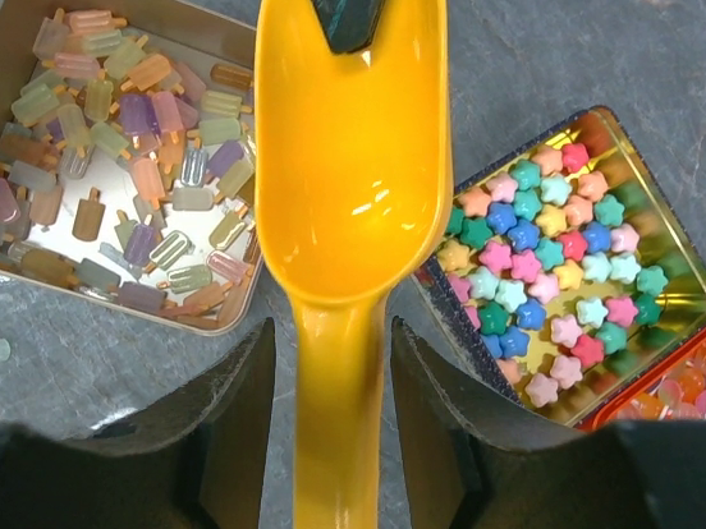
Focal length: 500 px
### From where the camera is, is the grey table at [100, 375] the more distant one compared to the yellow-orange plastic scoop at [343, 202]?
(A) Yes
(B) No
(A)

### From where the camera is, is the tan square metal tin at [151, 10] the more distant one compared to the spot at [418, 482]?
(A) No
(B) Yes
(B)

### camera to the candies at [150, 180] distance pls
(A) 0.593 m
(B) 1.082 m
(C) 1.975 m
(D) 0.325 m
(D)

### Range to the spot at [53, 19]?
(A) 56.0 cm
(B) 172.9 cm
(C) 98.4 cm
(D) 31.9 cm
(D)

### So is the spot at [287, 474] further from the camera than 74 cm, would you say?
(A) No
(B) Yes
(A)

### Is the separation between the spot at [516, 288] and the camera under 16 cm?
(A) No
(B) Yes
(A)

